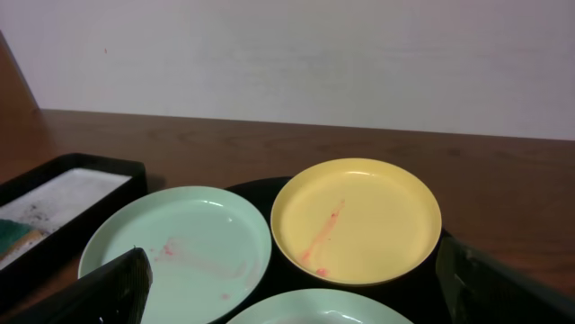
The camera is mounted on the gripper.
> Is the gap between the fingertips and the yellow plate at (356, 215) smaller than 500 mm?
Yes
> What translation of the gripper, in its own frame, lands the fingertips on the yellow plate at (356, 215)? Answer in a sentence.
Shift 81 mm right, 127 mm down and 211 mm forward.
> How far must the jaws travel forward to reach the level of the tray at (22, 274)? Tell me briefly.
The tray at (22, 274): 143 mm.
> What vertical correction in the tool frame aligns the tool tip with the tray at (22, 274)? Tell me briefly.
About 154 mm down.
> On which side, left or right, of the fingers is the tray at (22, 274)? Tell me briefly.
left
